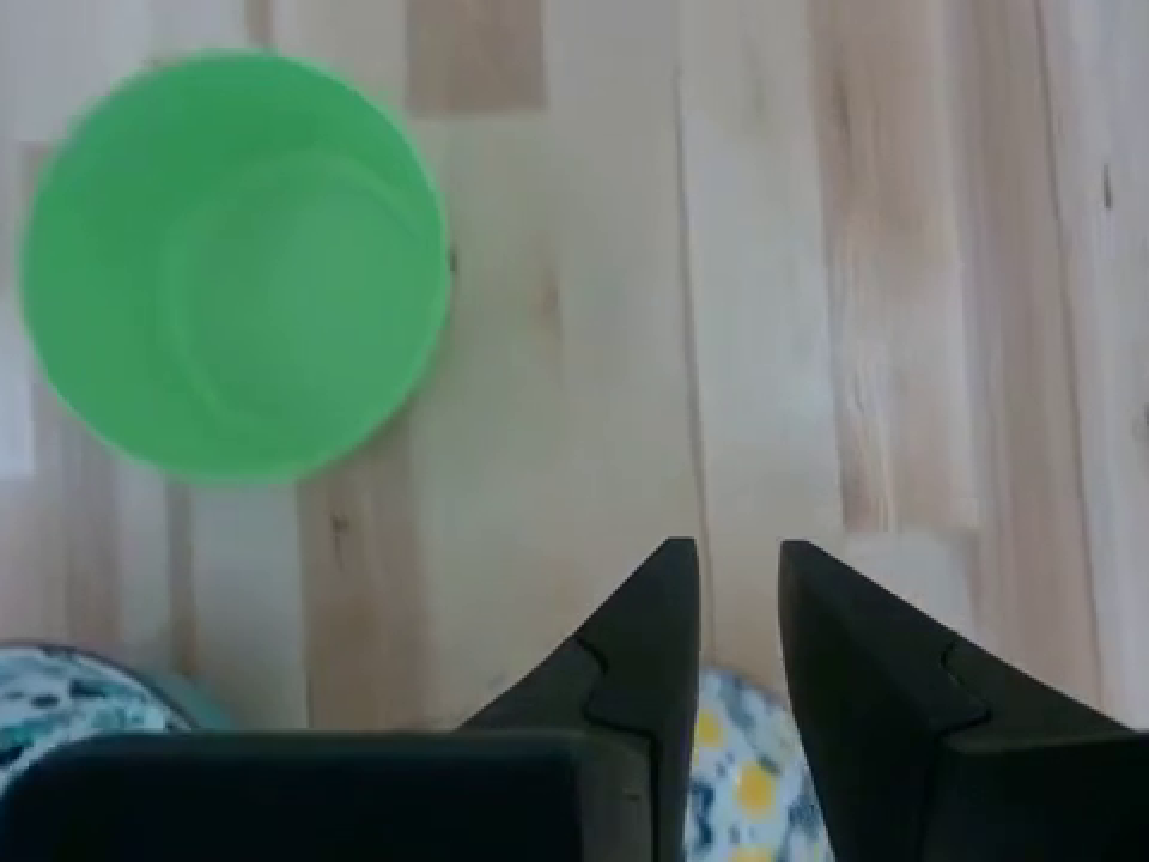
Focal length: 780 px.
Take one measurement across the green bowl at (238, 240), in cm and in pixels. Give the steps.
Real span ≈ 11.6 cm
Opposite edges: (235, 53), (235, 477)
Span in pixels = 477 - 53 = 424 px
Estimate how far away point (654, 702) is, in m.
0.06
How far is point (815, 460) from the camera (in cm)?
24.8
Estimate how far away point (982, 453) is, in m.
0.25
